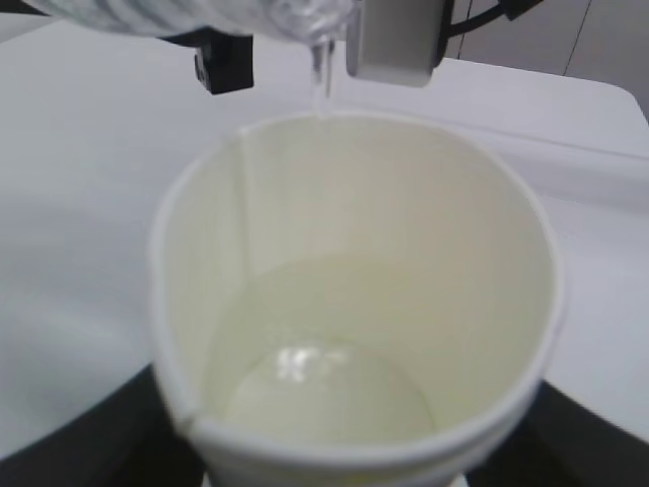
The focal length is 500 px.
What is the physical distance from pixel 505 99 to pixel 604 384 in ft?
0.92

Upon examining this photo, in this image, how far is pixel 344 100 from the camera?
0.41 metres

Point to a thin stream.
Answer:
[319, 81]

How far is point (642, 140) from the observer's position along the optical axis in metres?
0.38

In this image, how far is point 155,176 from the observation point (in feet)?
1.00

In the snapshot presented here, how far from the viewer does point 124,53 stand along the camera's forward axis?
0.46 metres

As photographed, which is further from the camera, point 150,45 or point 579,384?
point 150,45

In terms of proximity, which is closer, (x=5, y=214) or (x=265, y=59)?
(x=5, y=214)

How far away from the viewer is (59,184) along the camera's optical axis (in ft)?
0.97

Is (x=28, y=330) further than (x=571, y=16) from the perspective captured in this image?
No

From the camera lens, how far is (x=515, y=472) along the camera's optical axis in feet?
0.25

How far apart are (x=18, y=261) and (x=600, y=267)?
292 mm

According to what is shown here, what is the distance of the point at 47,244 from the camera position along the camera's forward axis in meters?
0.25

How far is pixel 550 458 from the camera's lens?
6.7cm

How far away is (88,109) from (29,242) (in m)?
0.15

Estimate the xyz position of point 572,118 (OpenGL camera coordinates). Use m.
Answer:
(0.198, 0.087, -0.401)

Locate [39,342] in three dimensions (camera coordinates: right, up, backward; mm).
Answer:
(-117, -47, -207)

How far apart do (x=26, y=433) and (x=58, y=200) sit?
0.474ft
